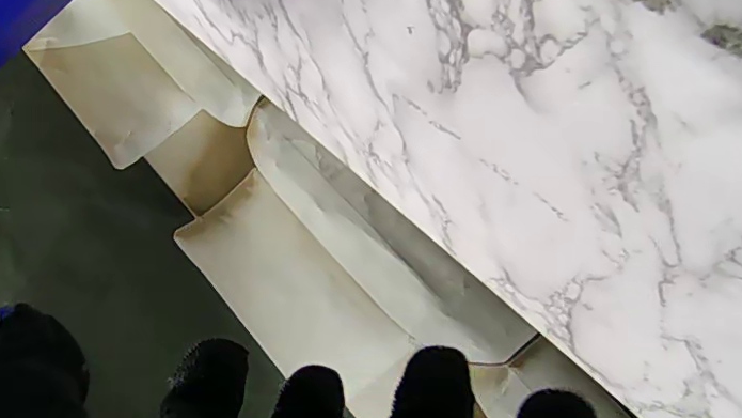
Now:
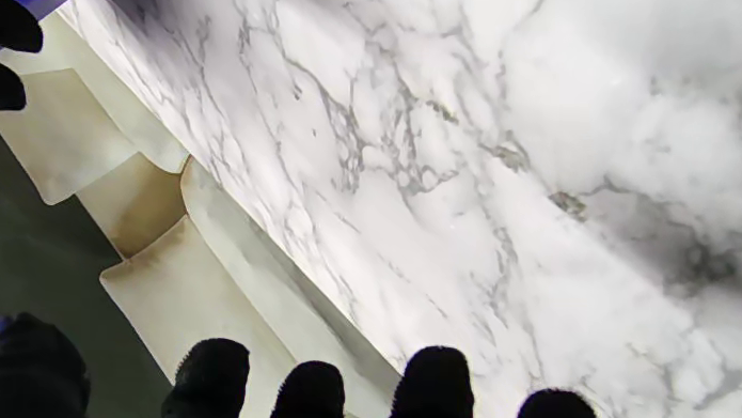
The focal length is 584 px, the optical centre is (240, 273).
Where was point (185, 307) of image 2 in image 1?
[260, 258]
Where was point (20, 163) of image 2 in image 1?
[88, 130]
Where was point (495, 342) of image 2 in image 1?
[622, 233]
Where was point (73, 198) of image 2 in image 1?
[141, 161]
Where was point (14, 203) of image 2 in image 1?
[85, 170]
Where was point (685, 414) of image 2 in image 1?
out of view
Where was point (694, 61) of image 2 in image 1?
out of view
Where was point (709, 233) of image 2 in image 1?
out of view
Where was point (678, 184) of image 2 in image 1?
out of view
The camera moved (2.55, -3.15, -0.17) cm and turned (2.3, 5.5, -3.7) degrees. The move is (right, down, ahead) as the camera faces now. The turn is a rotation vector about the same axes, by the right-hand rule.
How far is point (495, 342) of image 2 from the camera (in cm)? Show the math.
Same point in image 1: (622, 233)
Lens distortion: small
Corrected for the turn = (622, 233) rotated by (-2.3, -5.5, 3.7) degrees = (547, 280)
Parallax in y = 280 − 342 = -62 px
Pixels from centre = 280 − 273 = 7 px
Depth = (focal length × move down − pixels from centre × move ahead) ÷ parallax = (584 × (-3.15) − 7 × (-0.17)) ÷ (-62) = (-1839.6 − (-1.19)) ÷ (-62) = -1838.41 ÷ (-62) = 29.7 cm
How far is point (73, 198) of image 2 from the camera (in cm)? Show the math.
Same point in image 1: (141, 161)
Lens distortion: small
Corrected for the turn = (141, 161) rotated by (-2.3, -5.5, 3.7) degrees = (90, 175)
Parallax in y = 175 − 198 = -23 px
Pixels from centre = 175 − 273 = -98 px
Depth = (focal length × move down − pixels from centre × move ahead) ÷ parallax = (584 × (-3.15) − (-98) × (-0.17)) ÷ (-23) = (-1839.6 − 16.66) ÷ (-23) = -1856.26 ÷ (-23) = 80.7 cm
